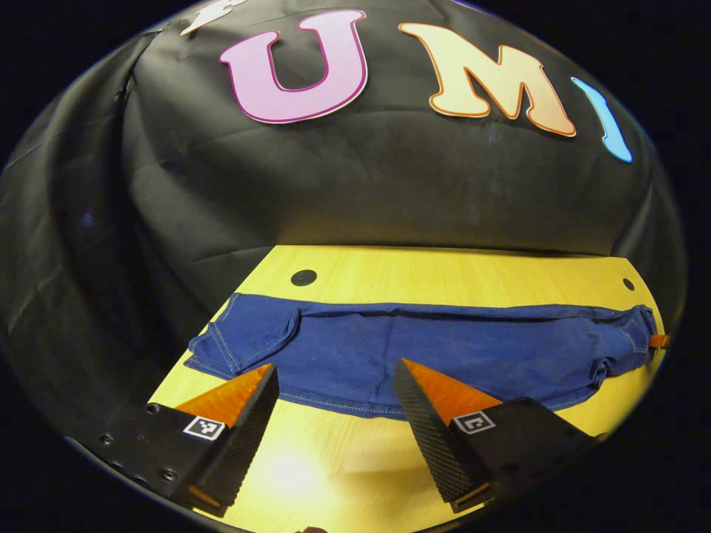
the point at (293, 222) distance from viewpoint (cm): 53.2
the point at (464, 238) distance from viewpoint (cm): 47.2
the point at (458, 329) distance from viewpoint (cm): 31.5
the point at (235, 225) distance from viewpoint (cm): 56.4
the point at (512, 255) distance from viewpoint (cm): 46.3
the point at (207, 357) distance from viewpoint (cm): 30.0
